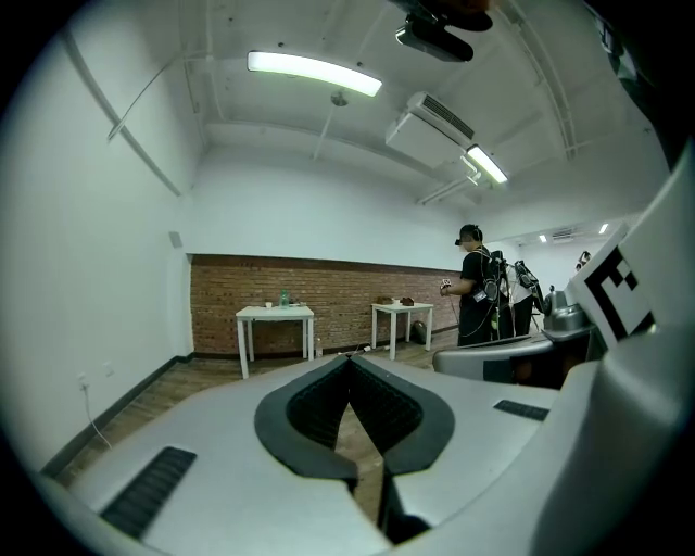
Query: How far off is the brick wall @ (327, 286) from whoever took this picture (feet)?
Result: 7.9
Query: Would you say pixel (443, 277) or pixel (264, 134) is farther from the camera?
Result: pixel (443, 277)
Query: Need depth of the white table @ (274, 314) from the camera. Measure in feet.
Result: 5.3
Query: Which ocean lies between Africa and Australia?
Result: The Indian Ocean lies between Africa and Australia.
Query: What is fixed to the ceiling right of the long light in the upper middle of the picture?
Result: An air conditioning unit
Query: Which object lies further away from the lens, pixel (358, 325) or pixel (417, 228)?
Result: pixel (417, 228)
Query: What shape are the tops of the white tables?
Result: Rectangular
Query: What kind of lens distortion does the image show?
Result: Strong fisheye distortion with dark corners
